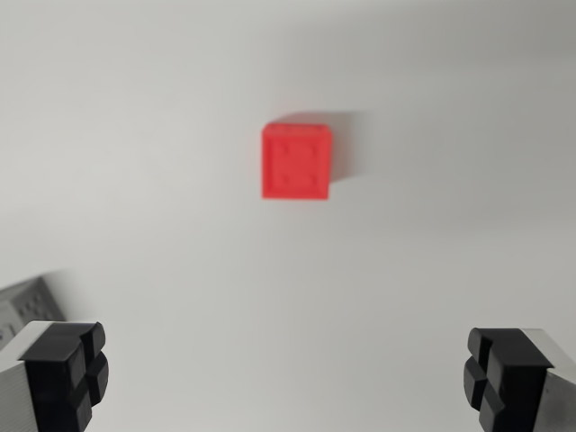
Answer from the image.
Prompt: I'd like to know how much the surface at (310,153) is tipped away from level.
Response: About 3 degrees

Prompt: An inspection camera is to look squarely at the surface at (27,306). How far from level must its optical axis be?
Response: About 1 degree

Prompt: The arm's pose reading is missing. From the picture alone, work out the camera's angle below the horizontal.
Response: About 74 degrees

